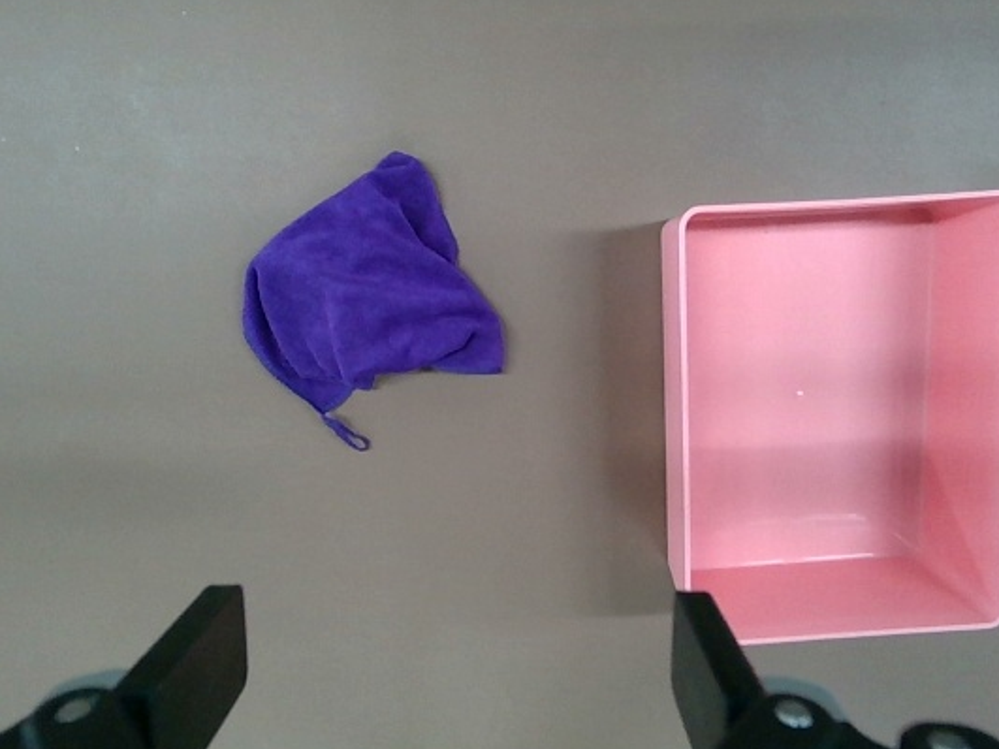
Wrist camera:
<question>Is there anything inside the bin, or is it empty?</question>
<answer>It is empty</answer>
<question>The cloth at <369, 290> - right of the hand or not?</question>
<answer>no</answer>
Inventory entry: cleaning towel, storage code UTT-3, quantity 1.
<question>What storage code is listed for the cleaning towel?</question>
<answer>The storage code listed for the cleaning towel is UTT-3.</answer>
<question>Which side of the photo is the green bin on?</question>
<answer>The bin is on the right side, but it is pink, not green.</answer>
<question>How far back from the lens is the cloth at <369, 290>? (Unit: cm) No need to be exact.</question>
<answer>56cm</answer>
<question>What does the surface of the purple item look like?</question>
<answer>Soft and fuzzy</answer>
